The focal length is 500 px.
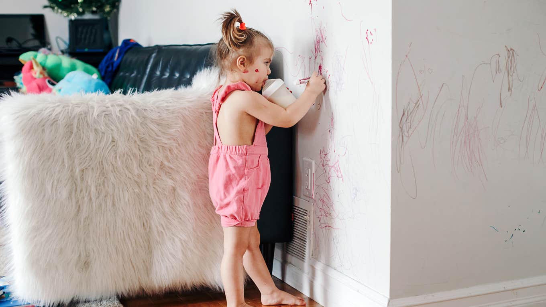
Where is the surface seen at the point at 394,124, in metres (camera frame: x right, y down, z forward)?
(0.29, -0.07, 1.18)

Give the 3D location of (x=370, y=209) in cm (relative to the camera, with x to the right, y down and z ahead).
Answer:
(25, 14, 127)

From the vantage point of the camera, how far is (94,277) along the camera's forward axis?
1396 millimetres

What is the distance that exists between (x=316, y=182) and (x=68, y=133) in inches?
28.8

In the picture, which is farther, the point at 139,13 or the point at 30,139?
the point at 139,13

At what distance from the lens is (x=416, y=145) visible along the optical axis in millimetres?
1203

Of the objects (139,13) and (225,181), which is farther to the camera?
(139,13)

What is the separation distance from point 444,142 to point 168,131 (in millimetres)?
762

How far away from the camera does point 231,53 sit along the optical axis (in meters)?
1.42

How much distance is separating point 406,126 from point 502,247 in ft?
1.47

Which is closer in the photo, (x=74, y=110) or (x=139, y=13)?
(x=74, y=110)

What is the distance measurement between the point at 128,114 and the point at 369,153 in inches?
26.9

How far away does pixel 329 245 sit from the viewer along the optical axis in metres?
1.47

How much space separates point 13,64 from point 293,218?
3253 millimetres

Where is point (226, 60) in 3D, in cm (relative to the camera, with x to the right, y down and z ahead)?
(-13, -27, 144)

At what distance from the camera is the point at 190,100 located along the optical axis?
150 cm

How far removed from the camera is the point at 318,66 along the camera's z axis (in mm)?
1479

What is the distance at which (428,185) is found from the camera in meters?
1.23

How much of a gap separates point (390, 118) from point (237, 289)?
64cm

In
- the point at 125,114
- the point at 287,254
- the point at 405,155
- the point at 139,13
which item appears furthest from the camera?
the point at 139,13

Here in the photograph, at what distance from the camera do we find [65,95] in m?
1.42

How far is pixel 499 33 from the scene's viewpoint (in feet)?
4.13

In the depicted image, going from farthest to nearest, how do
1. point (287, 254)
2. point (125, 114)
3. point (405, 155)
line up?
point (287, 254), point (125, 114), point (405, 155)
